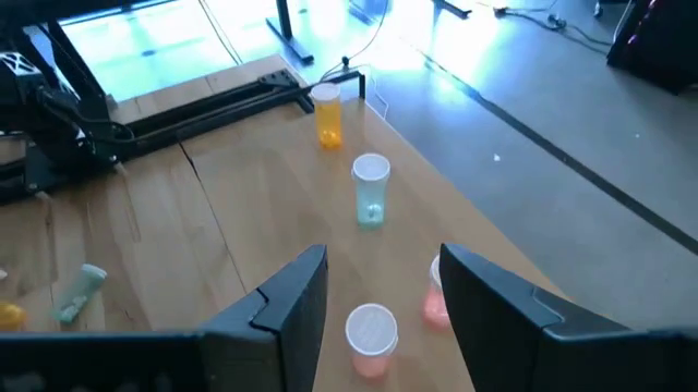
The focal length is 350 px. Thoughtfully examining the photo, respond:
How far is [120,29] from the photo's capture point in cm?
274.5

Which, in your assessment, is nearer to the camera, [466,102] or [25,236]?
[25,236]

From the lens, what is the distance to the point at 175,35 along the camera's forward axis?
2.660m

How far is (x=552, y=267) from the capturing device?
134.5 cm

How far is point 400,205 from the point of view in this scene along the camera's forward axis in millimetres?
307

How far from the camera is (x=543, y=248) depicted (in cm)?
139.9

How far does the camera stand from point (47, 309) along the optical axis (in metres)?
0.405

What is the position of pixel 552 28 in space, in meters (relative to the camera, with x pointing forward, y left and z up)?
(2.577, -1.442, 1.237)

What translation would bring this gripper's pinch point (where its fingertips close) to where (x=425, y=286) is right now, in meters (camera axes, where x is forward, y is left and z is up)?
(0.149, -0.040, -0.048)

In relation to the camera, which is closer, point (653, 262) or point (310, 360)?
point (310, 360)

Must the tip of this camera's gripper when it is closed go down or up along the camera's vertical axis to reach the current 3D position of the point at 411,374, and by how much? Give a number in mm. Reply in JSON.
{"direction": "down", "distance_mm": 93}

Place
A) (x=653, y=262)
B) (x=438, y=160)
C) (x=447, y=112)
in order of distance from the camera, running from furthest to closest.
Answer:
(x=447, y=112) → (x=438, y=160) → (x=653, y=262)

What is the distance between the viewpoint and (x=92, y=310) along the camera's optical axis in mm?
403

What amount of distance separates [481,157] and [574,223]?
50.5 centimetres

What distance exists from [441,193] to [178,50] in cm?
278.7

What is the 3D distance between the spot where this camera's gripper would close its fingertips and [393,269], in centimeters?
16.4

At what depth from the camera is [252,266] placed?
27.1 centimetres

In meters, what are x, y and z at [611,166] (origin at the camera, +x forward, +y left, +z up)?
(1.679, -1.221, 0.147)

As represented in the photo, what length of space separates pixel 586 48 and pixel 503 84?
799 millimetres

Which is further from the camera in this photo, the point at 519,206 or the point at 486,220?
the point at 519,206

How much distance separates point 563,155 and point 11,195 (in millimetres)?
1967

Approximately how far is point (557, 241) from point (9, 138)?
64.92 inches

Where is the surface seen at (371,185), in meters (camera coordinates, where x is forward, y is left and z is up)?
(0.251, -0.011, 0.008)

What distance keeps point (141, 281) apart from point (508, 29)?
113.38 inches

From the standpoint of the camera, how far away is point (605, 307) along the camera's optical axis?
1.236 meters

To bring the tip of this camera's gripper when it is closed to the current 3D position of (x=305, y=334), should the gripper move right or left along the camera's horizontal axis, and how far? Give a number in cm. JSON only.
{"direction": "left", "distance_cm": 2.1}

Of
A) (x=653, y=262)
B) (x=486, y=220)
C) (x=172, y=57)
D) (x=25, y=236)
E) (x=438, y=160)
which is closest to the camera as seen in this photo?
(x=486, y=220)
